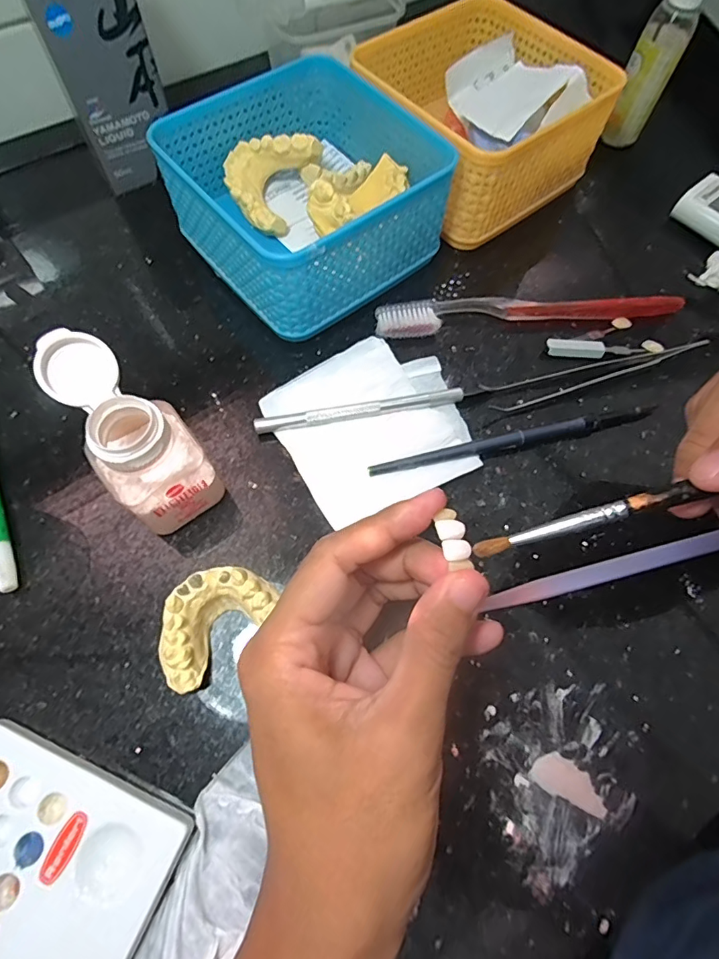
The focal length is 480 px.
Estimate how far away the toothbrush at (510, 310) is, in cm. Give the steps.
Edges: (375, 322), (682, 298)
True size across the view ≈ 18.8 cm
Size in the image = √((682 - 375)² + (322 - 298)²) = 308 px
Depth = focal length × true size / size in the image = 480 × 18.8 / 308 = 29.3 cm
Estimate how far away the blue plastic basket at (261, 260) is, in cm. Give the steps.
Edges: (217, 276), (442, 137)
True size across the view ≈ 15.9 cm
Size in the image = √((442 - 217)² + (276 - 137)²) = 264 px
Depth = focal length × true size / size in the image = 480 × 15.9 / 264 = 28.9 cm
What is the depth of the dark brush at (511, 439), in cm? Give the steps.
Edges: (369, 472), (651, 412)
True size across the view ≈ 15.6 cm
Size in the image = √((651 - 369)² + (472 - 412)²) = 288 px
Depth = focal length × true size / size in the image = 480 × 15.6 / 288 = 26.0 cm
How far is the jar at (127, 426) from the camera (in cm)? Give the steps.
Edges: (56, 328), (193, 521)
True size across the view ≈ 10.6 cm
Size in the image = √((193 - 56)² + (521 - 328)²) = 237 px
Depth = focal length × true size / size in the image = 480 × 10.6 / 237 = 21.5 cm
